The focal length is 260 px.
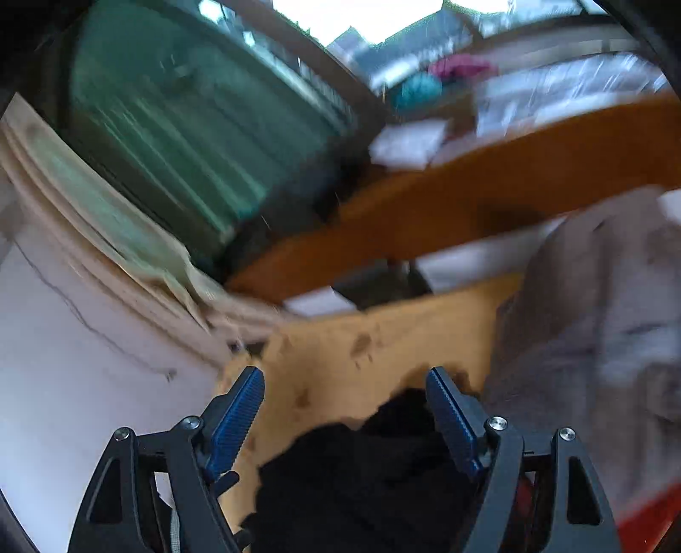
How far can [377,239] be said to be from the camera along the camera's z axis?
282 millimetres

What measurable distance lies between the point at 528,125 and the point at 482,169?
0.063 meters

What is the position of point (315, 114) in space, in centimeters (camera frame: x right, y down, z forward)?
(-4.0, -25.8, 30.2)

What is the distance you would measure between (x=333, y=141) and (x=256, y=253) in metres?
0.281

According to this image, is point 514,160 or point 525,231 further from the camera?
point 525,231

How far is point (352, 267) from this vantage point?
0.340 m

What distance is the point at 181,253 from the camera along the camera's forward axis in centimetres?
57.4

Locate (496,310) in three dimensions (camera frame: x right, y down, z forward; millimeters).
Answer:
(175, 14, 266)

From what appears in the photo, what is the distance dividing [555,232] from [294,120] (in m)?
0.373

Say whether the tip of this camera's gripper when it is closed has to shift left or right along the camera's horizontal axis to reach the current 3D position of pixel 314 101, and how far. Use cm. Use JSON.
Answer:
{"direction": "left", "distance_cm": 4.1}

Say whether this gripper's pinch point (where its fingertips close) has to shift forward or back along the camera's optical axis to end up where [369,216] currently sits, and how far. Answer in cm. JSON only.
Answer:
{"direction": "forward", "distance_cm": 13.0}

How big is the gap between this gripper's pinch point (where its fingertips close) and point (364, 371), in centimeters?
24.1

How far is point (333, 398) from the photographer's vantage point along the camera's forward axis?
367 millimetres

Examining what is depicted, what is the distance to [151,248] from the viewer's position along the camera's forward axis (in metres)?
0.528

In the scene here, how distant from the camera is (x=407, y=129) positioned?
24.8cm

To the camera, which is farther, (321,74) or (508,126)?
(321,74)

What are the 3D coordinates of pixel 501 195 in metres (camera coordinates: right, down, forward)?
(0.134, -0.088, 0.183)

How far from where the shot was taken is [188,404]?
1069 millimetres

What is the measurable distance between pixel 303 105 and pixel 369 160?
14.0cm

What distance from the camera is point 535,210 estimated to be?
0.589 feet

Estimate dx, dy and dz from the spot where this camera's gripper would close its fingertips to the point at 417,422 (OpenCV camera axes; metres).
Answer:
(0.078, 0.098, 0.125)

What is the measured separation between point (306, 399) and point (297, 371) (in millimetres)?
77

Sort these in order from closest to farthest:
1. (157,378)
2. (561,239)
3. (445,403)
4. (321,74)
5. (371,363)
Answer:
1. (445,403)
2. (561,239)
3. (321,74)
4. (371,363)
5. (157,378)

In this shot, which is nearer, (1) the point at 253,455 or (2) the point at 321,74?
(2) the point at 321,74

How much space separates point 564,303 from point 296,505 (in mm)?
371

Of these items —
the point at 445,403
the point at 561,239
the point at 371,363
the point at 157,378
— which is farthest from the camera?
the point at 157,378

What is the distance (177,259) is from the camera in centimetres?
56.2
